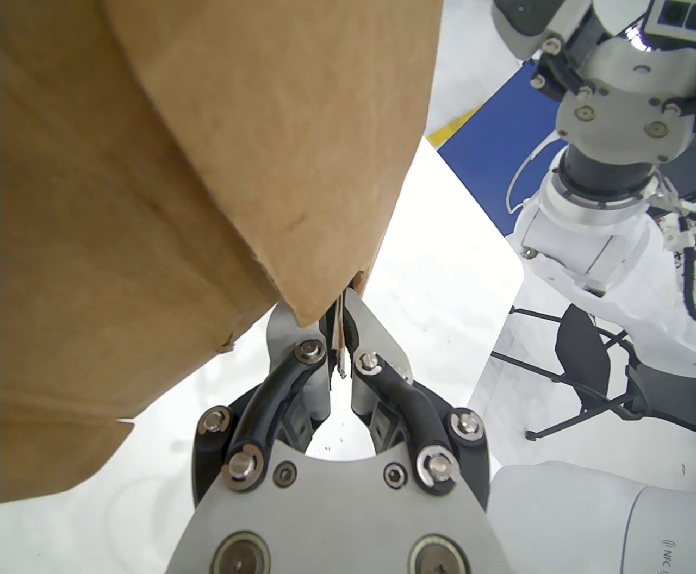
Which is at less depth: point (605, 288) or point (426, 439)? point (426, 439)
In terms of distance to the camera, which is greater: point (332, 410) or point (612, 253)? point (332, 410)
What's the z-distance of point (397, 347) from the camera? 97 mm
